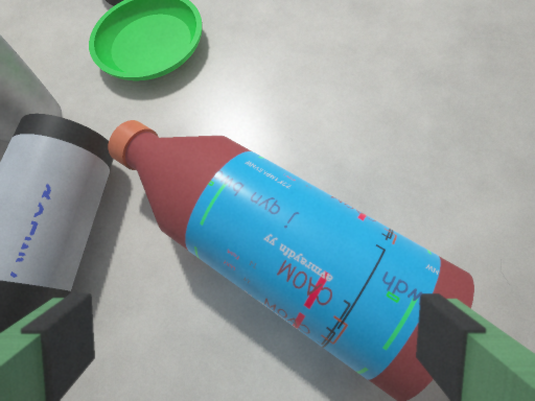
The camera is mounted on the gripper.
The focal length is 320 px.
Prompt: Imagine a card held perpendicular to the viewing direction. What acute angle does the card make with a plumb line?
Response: ~67 deg.

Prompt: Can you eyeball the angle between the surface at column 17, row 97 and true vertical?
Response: ~5 deg.

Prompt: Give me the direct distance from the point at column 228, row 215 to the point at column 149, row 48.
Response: ~22 centimetres.

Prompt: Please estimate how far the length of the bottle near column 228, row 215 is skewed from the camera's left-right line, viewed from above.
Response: ~35 deg.

